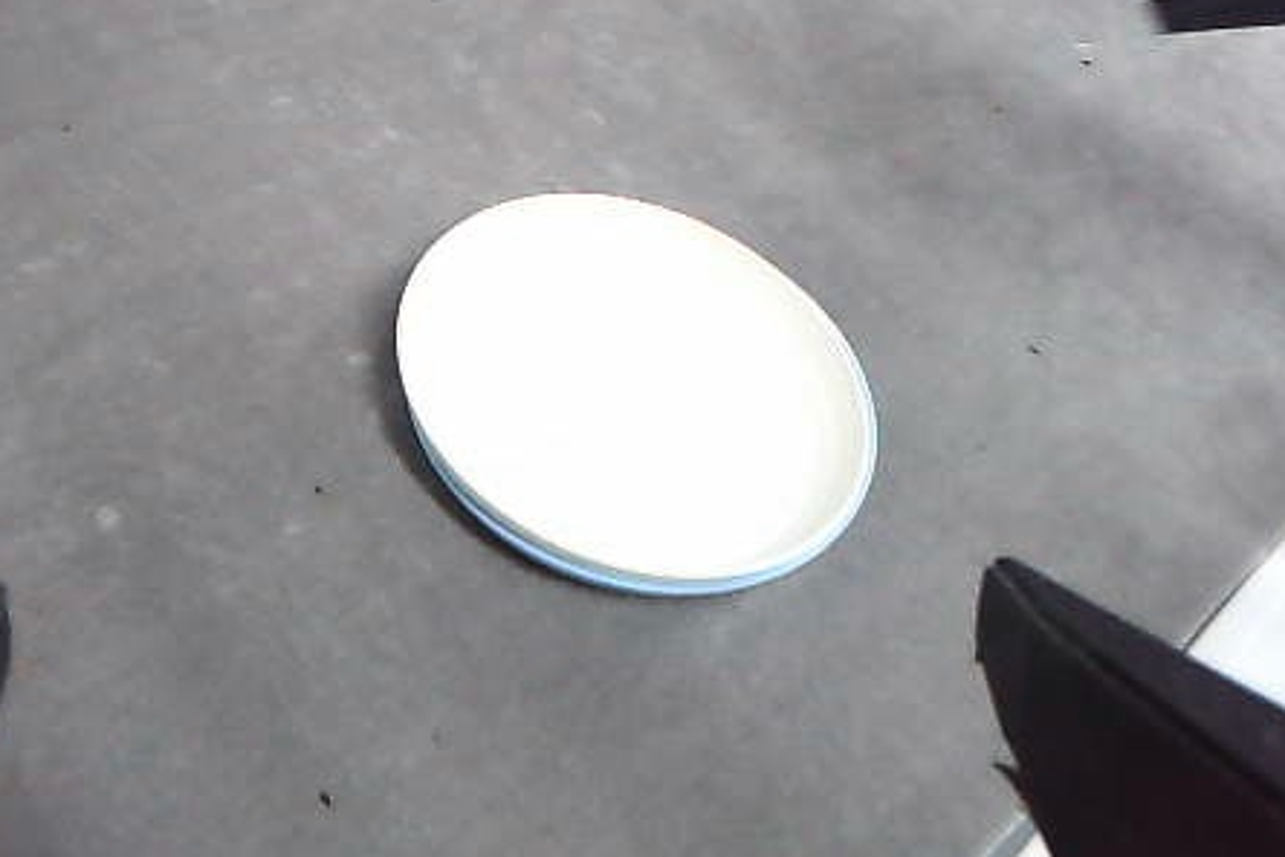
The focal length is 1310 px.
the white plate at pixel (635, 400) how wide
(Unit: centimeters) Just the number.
20.2
